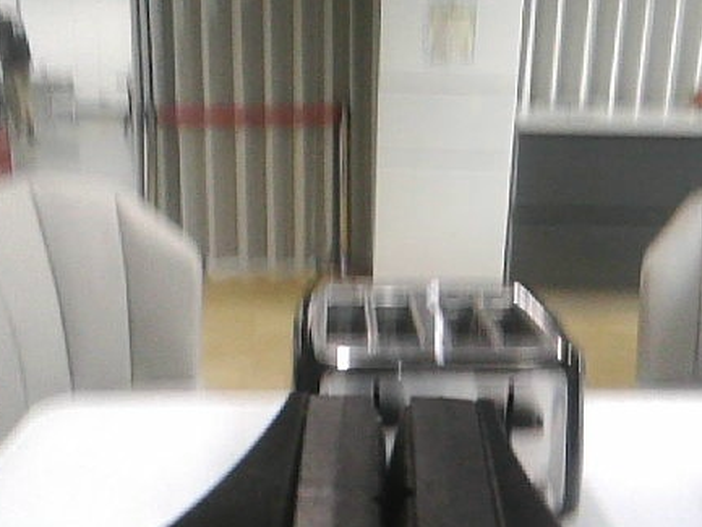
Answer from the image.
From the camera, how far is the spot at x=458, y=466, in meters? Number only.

0.096

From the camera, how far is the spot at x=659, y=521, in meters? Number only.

0.747

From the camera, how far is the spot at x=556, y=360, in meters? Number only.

0.673

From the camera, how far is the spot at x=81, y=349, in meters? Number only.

1.626

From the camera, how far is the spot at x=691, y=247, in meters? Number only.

1.784

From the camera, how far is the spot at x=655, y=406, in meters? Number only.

0.990

